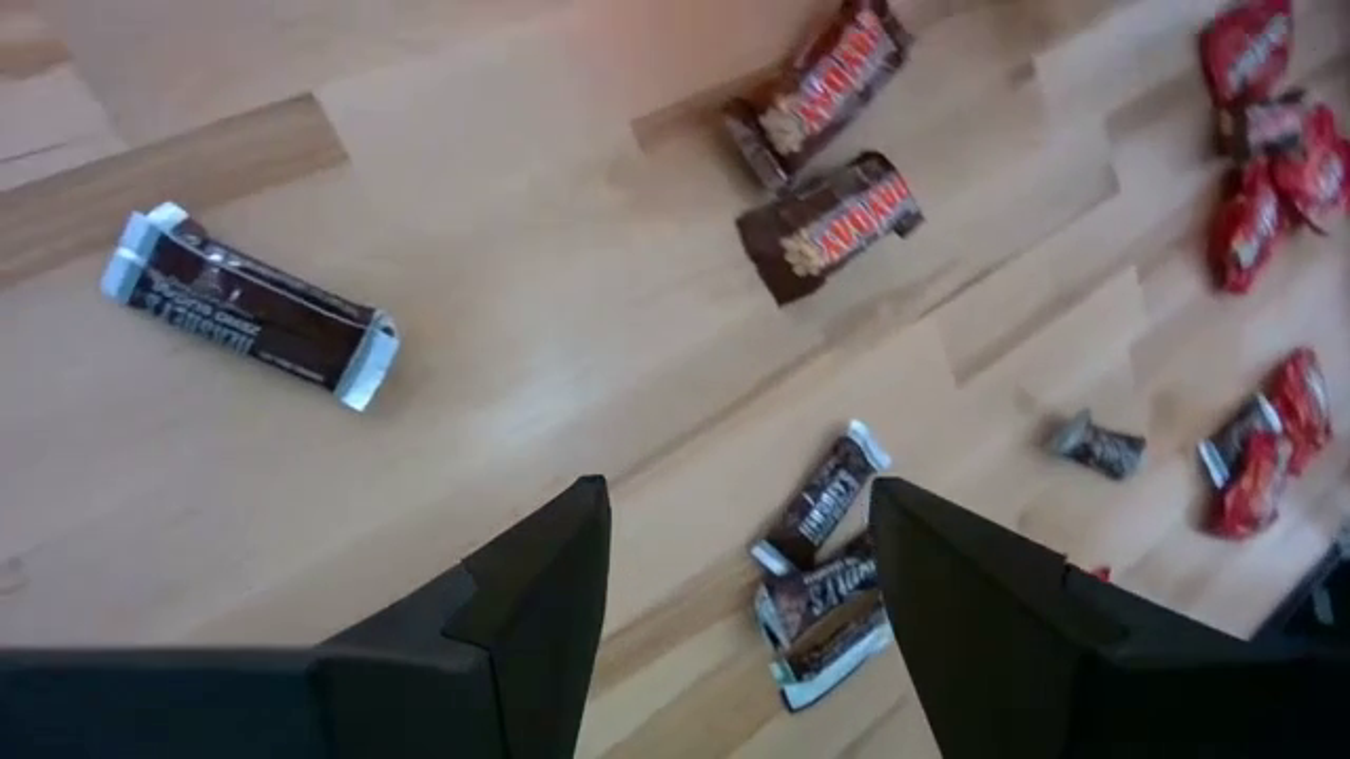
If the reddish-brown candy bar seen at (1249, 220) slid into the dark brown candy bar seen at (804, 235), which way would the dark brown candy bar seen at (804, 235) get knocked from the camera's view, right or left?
left
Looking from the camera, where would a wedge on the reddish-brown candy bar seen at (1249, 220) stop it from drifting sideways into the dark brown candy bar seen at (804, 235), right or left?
left
